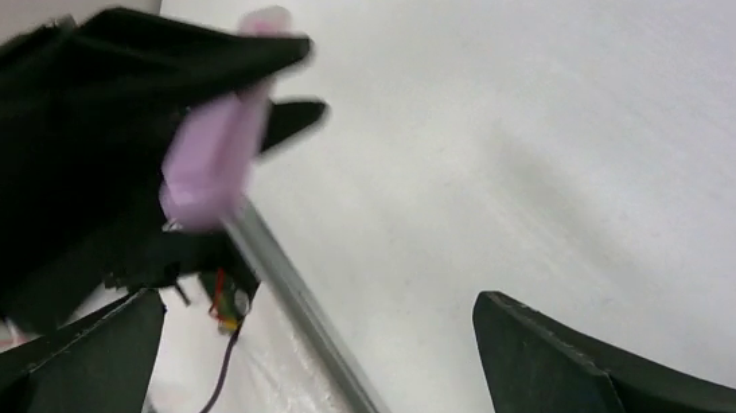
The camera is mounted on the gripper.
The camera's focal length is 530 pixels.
end effector to the pink highlighter axial	39 mm
left or right the pink highlighter	Left
